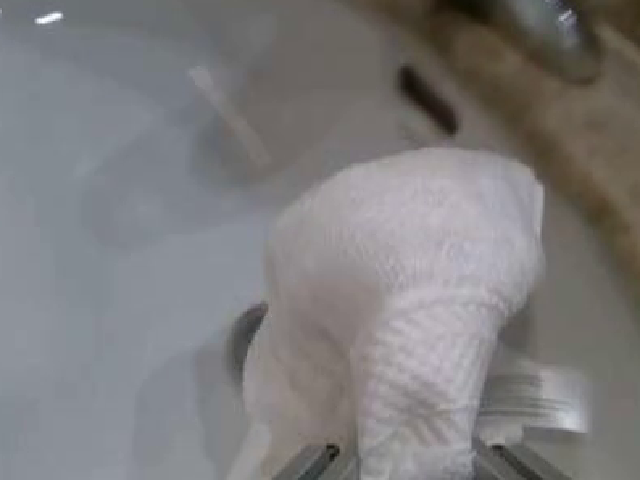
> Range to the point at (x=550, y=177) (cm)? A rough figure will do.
about 23 centimeters
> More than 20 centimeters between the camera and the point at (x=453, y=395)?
no
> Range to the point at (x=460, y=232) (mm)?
about 172 millimeters
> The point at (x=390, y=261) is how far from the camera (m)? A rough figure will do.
about 0.17 meters
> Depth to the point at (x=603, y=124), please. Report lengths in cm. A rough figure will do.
about 25 centimeters
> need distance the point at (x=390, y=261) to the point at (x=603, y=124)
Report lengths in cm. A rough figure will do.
about 15 centimeters
